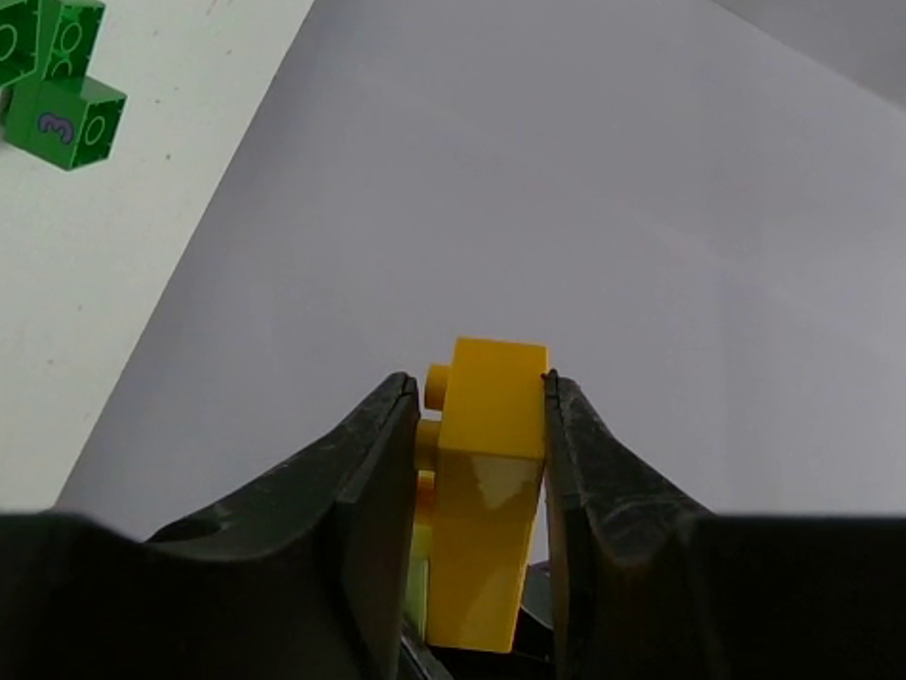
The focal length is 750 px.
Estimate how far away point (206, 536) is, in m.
0.07
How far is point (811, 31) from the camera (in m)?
0.75
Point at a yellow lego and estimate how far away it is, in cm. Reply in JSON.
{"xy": [482, 454], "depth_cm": 12.8}
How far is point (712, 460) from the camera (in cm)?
75.1
